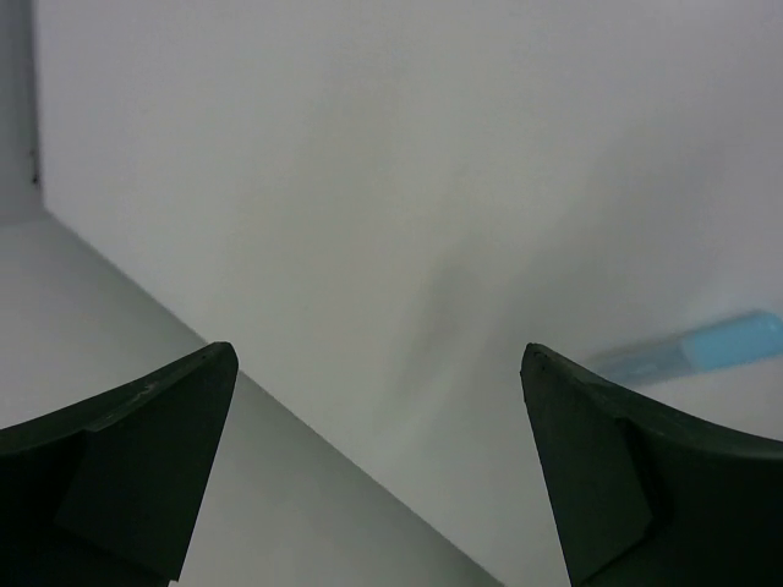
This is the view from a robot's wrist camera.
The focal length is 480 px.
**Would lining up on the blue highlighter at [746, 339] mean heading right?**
yes

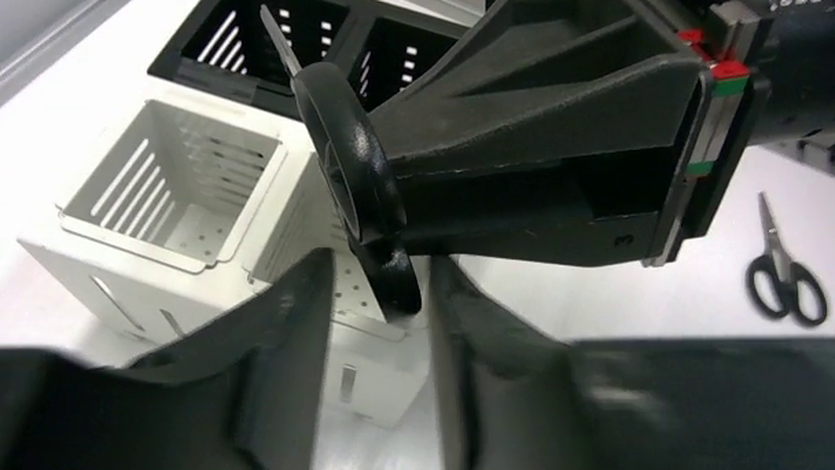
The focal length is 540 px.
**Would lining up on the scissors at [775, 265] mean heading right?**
yes

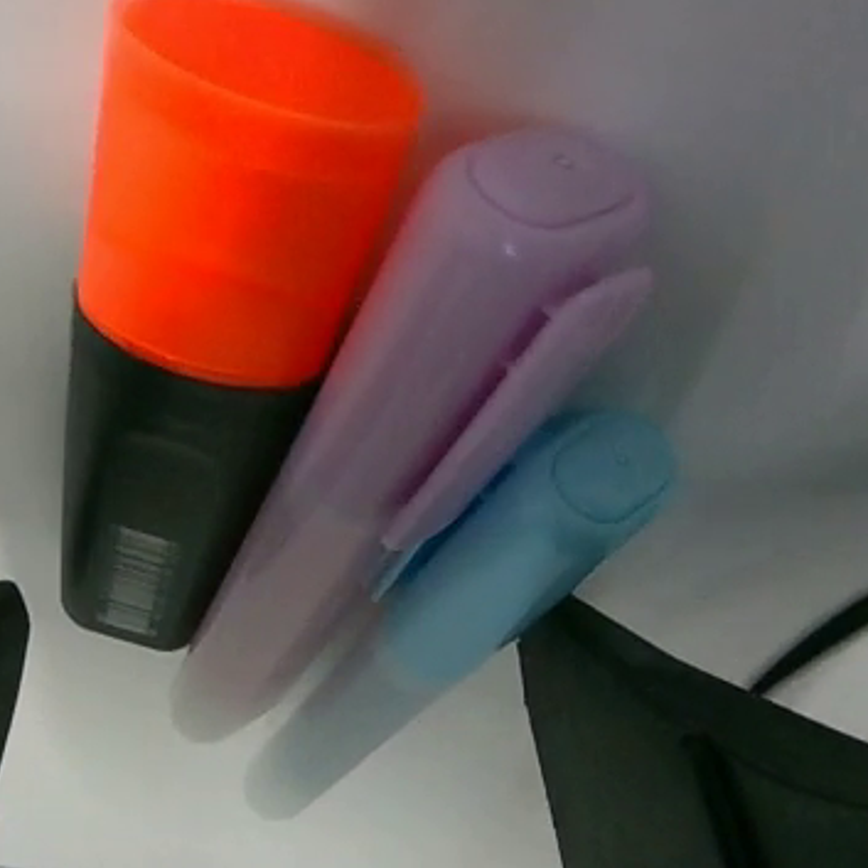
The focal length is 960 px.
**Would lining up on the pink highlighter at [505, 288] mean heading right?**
yes

